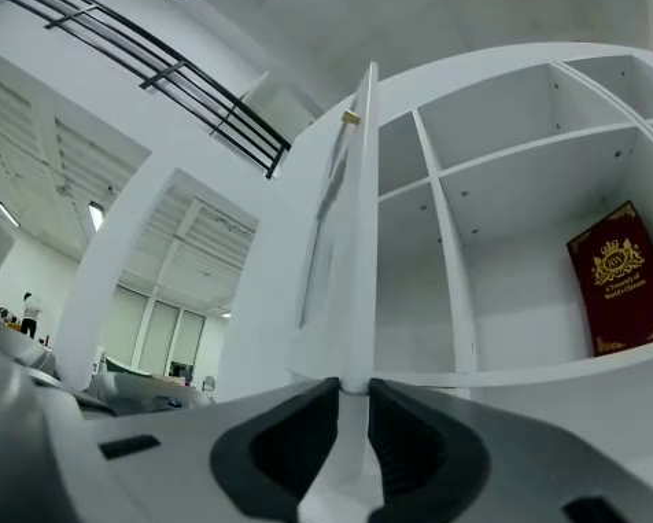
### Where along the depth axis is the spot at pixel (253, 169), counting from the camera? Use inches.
73.0

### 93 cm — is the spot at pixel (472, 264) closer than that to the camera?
Yes

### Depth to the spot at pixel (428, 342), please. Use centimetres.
42.2

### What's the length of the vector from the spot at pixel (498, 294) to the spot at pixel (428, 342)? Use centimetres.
19.4

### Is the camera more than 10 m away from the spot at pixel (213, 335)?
No

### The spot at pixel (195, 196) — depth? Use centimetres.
159.4

